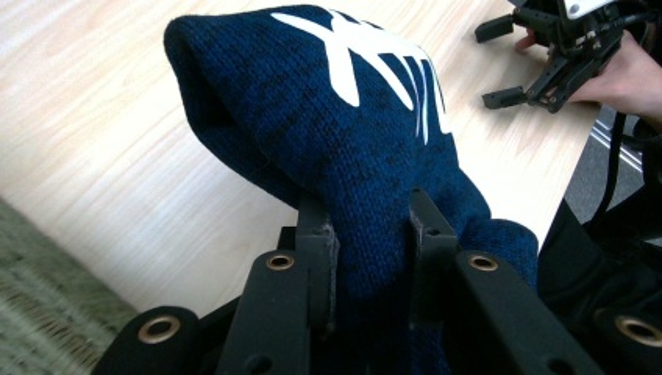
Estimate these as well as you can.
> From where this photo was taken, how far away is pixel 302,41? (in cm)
9.2 cm
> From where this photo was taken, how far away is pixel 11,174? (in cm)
27.1 cm
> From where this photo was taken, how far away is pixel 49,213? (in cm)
26.7 cm
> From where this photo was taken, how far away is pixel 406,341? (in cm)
8.5 cm
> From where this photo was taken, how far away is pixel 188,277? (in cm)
27.4 cm
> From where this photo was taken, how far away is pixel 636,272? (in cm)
41.7 cm
